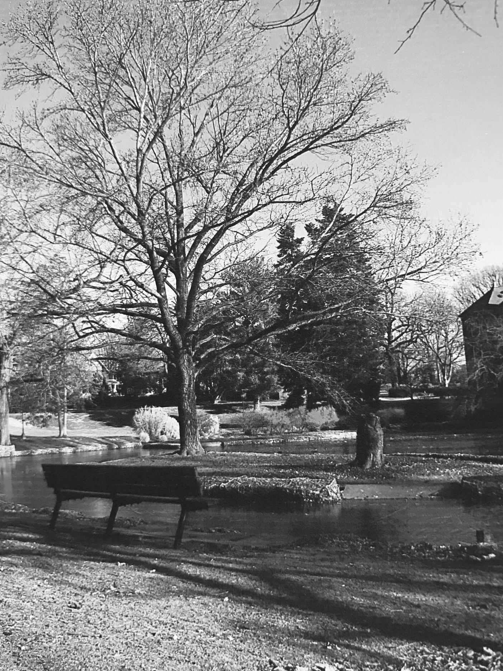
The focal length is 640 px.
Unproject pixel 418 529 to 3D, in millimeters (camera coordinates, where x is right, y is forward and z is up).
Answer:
(2439, 9360, -2828)

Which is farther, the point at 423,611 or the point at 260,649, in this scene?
the point at 423,611

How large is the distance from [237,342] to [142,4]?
9880mm

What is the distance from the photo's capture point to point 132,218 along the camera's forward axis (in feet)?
57.6

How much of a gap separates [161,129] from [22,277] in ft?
19.0

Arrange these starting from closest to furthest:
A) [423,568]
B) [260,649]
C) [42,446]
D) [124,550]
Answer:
[260,649]
[423,568]
[124,550]
[42,446]

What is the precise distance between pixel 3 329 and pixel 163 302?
5648 millimetres

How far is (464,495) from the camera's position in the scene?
12.3m

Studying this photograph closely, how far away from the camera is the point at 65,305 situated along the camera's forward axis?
1762cm

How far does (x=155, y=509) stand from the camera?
1225 centimetres

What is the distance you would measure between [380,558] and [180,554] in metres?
2.16

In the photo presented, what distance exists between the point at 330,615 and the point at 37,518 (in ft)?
22.9

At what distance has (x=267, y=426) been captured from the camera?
4001 centimetres

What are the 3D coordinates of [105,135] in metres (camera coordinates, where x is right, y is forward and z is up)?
(-4.23, 18.59, 5.79)

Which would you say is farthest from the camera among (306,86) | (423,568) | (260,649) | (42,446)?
(42,446)

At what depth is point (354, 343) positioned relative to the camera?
30602 mm

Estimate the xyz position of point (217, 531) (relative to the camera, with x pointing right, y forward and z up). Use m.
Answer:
(-0.50, 9.60, -2.92)

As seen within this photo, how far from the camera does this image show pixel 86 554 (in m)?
7.14

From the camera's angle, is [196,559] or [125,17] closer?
[196,559]

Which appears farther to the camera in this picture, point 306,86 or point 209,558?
point 306,86

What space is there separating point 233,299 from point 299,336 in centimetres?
1380

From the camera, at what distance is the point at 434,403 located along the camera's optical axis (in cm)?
4176

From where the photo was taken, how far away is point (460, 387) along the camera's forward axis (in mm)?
39350
